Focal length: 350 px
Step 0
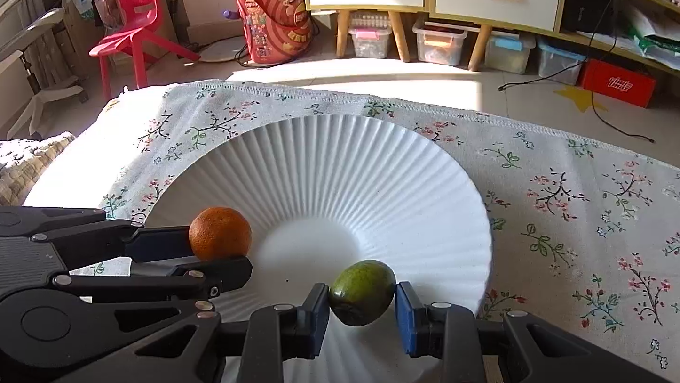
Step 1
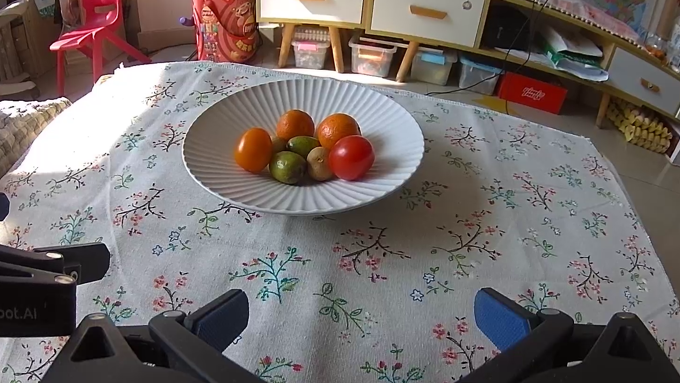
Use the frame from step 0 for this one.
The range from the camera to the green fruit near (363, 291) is 137 millimetres.
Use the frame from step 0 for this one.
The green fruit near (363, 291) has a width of 31 millimetres.
